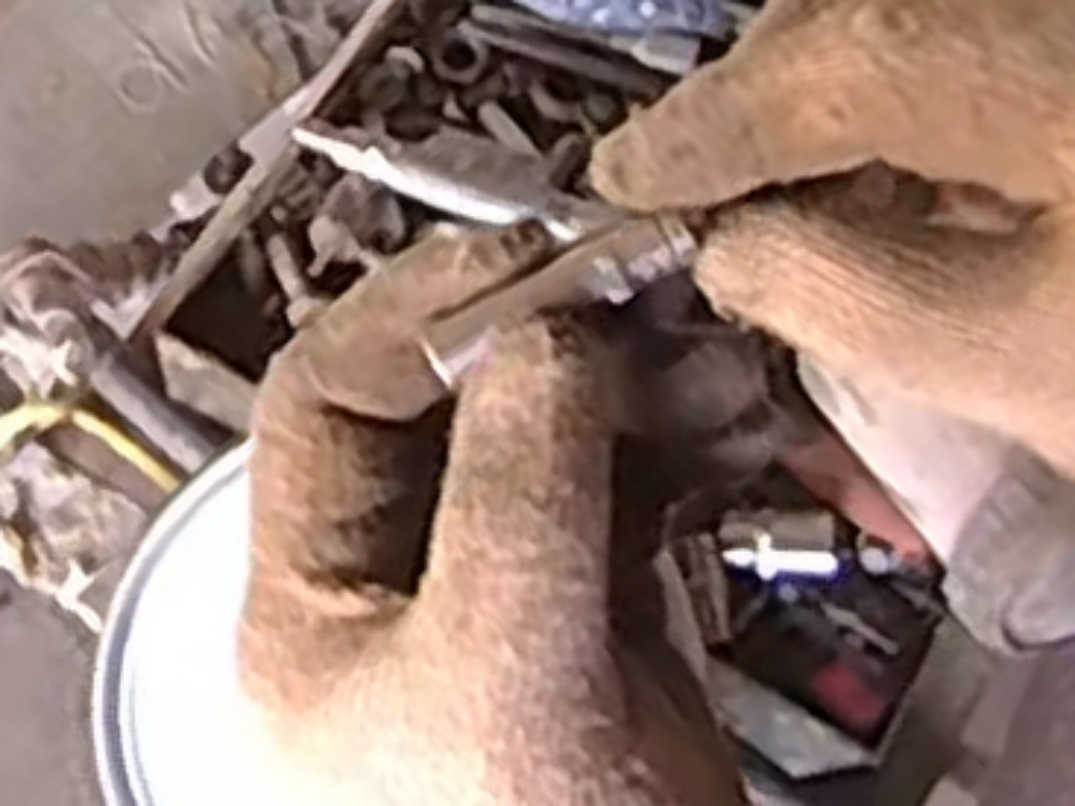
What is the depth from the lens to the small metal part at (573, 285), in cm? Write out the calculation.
Opposite edges: (423, 358), (693, 223)
True size across the line of sight ≈ 5.2 cm
Apparent size = √((693 - 423)² + (358 - 223)²) = 302 px
Focal length ≈ 2000 px
Distance = focal length × true size / apparent size = 2000 × 5.2 / 302 = 34.4 cm
